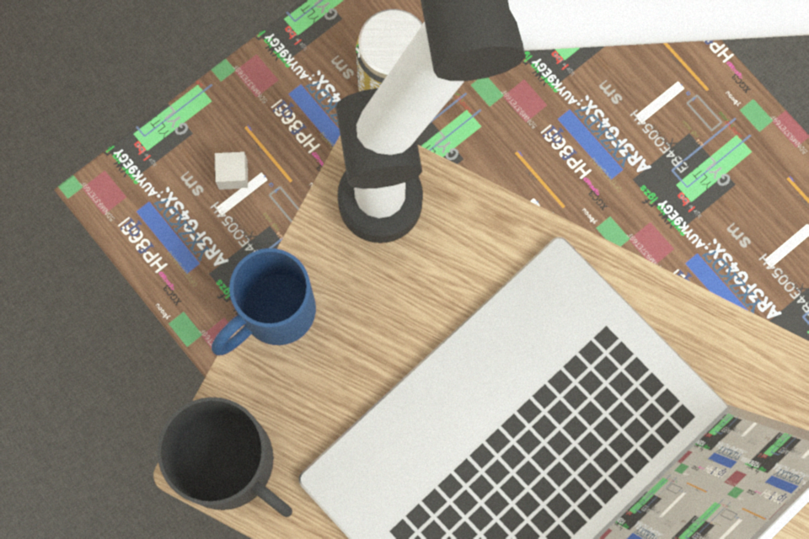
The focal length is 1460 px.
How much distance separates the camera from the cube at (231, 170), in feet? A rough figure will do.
About 4 ft from the camera.

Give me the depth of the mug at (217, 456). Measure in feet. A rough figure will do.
Maybe 4 ft.

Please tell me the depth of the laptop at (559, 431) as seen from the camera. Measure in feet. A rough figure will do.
Roughly 4 ft from the viewpoint.

